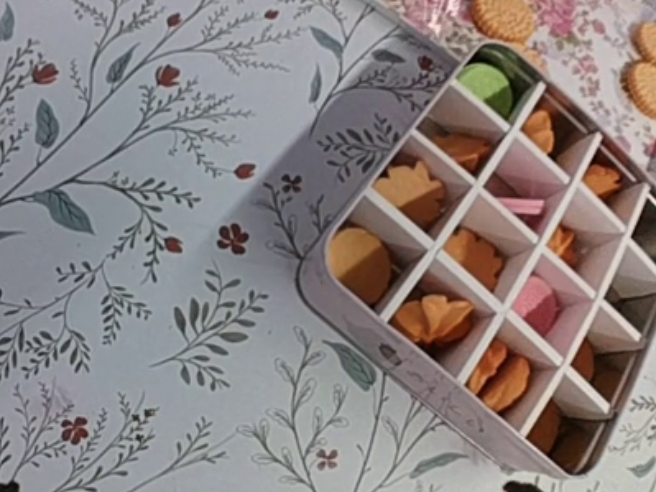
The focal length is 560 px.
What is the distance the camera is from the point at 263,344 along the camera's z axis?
0.280m

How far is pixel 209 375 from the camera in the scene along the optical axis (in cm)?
26.9

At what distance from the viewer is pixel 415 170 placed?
0.923ft

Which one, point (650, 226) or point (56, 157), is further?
point (650, 226)

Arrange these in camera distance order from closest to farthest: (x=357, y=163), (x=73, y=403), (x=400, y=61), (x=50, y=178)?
(x=73, y=403) → (x=50, y=178) → (x=357, y=163) → (x=400, y=61)

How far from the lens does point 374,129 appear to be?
328mm

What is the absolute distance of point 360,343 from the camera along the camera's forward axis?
282mm

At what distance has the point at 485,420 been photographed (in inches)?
9.94

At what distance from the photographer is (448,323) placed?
0.868 ft

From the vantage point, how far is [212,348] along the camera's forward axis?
27.3 centimetres

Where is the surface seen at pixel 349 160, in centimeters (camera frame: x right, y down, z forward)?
(1.2, -4.9, 31.9)

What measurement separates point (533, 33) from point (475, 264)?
200 millimetres

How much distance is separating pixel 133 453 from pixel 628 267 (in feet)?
0.960

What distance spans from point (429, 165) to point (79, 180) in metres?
0.184

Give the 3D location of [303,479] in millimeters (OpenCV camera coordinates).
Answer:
(-10, 118, 267)

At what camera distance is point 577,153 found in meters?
0.308

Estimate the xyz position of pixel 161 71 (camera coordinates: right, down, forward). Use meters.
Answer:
(-0.095, -0.102, 0.305)

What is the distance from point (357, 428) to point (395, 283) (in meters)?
0.077

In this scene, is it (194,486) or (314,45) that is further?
(314,45)

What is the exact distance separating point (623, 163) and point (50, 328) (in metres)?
0.338

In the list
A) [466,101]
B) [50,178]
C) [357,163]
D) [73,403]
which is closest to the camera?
[73,403]

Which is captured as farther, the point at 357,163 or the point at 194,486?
the point at 357,163

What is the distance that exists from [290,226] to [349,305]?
71 mm
